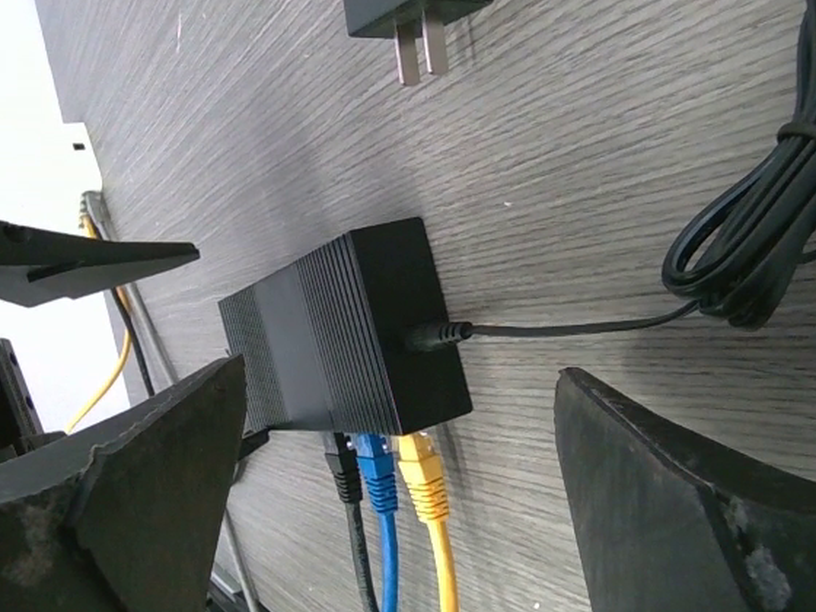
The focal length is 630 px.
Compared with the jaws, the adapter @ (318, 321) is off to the left.
